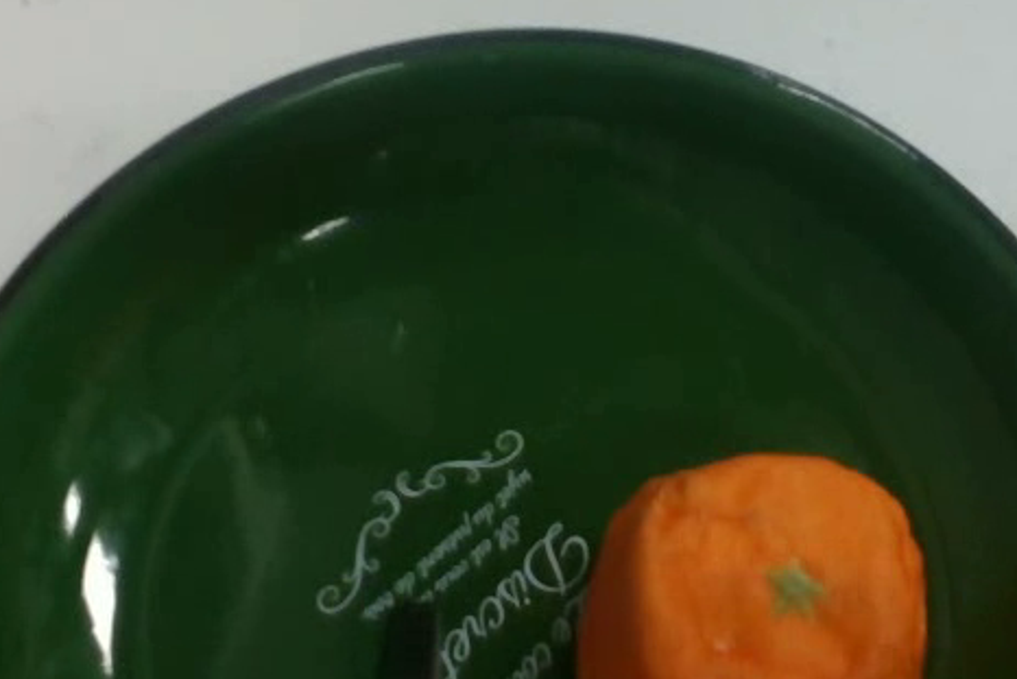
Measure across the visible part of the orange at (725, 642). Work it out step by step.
True span ≈ 5.9 cm
Edges: (578, 636), (925, 651)
Span in pixels = √((925 - 578)² + (651 - 636)²) = 347 px
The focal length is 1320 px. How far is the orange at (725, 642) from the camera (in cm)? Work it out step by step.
Distance from the camera = focal length · true span / span in pixels = 1320 · 5.9 / 347 = 22.4 cm
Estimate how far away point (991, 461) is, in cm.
25.3
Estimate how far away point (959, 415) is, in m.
0.258
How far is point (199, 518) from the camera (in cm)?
26.1
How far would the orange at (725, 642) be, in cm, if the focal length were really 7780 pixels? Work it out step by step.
Distance from the camera = focal length · true span / span in pixels = 7780 · 5.9 / 347 = 132.3 cm
